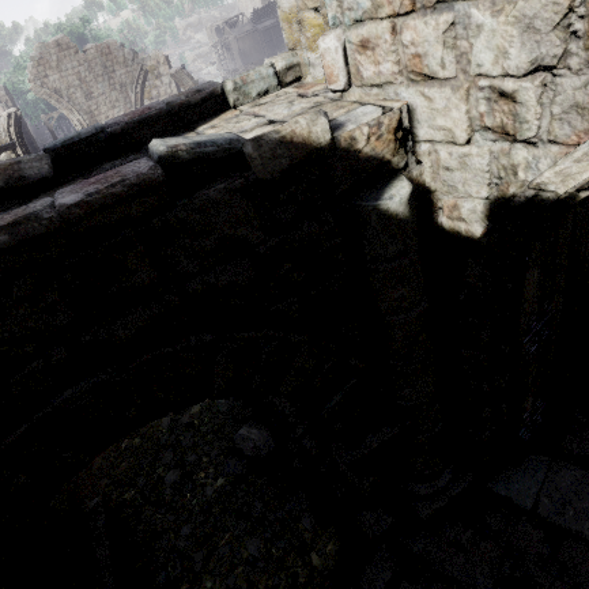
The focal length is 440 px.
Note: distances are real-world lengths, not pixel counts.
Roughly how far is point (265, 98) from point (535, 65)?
238 cm

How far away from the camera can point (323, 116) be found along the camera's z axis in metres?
2.61

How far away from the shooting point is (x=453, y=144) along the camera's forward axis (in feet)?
9.70

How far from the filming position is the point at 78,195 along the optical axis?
2.16 metres

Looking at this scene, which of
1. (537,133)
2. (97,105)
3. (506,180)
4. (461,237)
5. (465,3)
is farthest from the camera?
(97,105)

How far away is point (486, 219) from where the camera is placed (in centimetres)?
316

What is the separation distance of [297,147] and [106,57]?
71.7 feet

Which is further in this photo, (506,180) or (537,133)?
(506,180)

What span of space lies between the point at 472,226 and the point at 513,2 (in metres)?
1.46

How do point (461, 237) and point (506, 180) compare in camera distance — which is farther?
point (461, 237)

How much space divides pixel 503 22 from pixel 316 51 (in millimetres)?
1881

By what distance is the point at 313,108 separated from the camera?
333cm

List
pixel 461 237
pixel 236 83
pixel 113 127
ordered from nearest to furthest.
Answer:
pixel 461 237 → pixel 113 127 → pixel 236 83

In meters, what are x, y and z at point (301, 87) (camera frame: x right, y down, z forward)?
(0.06, -2.00, 4.01)

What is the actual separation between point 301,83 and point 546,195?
8.25 ft

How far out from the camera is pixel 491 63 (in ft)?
8.19

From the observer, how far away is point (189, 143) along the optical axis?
2.45 m

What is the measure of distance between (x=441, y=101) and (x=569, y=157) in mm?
832

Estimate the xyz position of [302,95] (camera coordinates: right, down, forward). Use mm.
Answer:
(69, -1786, 3740)

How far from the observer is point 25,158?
11.3 ft

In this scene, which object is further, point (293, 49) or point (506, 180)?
point (293, 49)

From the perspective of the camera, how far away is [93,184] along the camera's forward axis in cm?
224

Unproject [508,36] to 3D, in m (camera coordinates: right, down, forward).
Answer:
(1.18, -1.44, 2.36)
